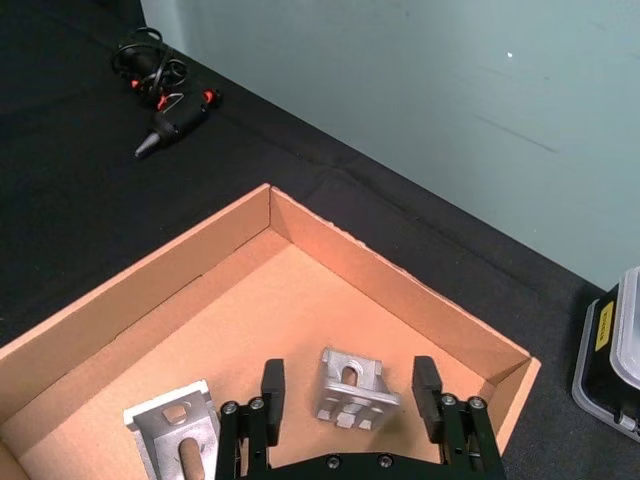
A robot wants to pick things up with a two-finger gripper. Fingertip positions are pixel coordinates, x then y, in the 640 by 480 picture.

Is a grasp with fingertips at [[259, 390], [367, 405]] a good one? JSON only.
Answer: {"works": false, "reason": "finger_hits_object"}

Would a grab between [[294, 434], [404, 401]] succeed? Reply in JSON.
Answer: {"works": true}

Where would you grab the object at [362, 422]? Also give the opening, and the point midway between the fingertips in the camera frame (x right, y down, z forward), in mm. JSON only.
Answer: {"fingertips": [[295, 406], [405, 422]], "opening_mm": 57, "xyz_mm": [16, 89, 202]}

